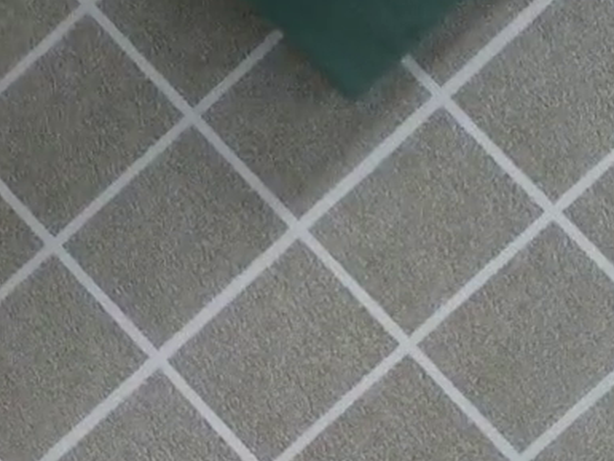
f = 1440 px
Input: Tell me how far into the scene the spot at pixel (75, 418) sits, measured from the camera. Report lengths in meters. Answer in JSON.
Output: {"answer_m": 0.353}
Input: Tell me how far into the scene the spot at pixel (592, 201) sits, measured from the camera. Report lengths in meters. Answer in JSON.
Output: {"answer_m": 0.345}
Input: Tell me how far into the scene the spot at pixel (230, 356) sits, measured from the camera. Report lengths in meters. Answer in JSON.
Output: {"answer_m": 0.350}
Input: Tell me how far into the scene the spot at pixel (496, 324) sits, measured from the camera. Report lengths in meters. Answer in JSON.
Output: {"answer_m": 0.343}
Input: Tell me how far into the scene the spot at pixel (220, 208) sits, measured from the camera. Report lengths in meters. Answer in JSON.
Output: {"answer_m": 0.357}
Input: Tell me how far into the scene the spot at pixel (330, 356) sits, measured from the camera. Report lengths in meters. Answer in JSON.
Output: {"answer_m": 0.347}
